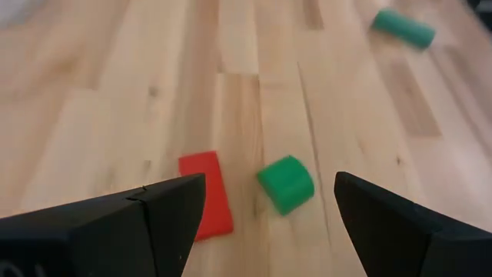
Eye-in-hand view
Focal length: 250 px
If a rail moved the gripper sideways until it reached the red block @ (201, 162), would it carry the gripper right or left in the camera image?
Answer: Left
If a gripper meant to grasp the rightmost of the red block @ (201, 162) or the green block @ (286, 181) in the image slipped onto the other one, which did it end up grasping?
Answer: The red block
